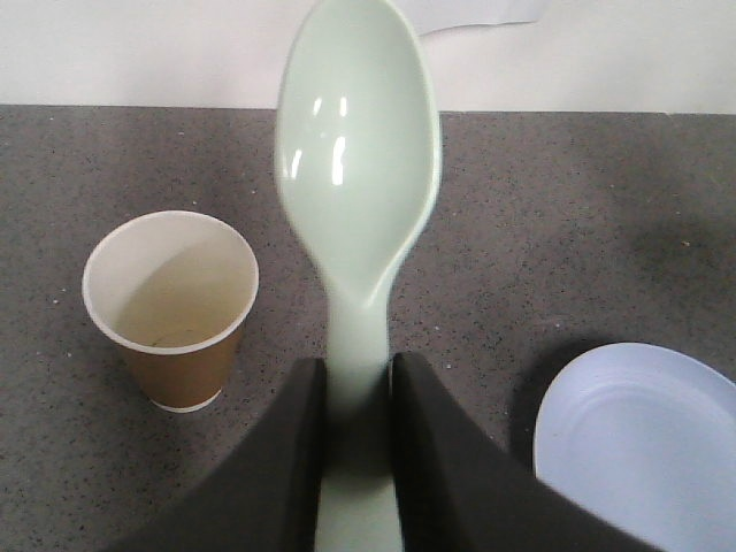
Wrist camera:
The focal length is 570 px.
What's the distance to pixel x=560, y=252 from the camera position in centimeters? A rough figure will do. 54
Order pixel x=189, y=311 and pixel x=289, y=499 by distance to the camera: which is closest? pixel x=289, y=499
How far into the scene is pixel x=23, y=366, counting from the camera in centimeters? A rough figure will do. 39
For pixel x=441, y=262 and pixel x=268, y=339, which is farther from the camera? pixel x=441, y=262
How far into the scene is pixel x=267, y=427, counting from the camera in centimeters? A rough figure will do. 9
